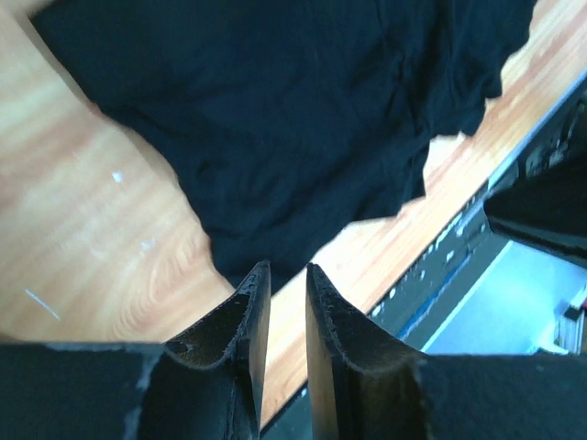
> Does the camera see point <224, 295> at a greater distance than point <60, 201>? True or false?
true
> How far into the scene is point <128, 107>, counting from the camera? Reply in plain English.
Maybe 17.4 centimeters.
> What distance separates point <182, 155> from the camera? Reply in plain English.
Roughly 19.6 centimeters from the viewpoint.
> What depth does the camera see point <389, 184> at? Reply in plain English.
Around 29.3 centimeters.
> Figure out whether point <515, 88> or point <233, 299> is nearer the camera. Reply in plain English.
That's point <233, 299>.
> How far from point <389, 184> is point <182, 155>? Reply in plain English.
About 15.8 centimeters, straight-line.
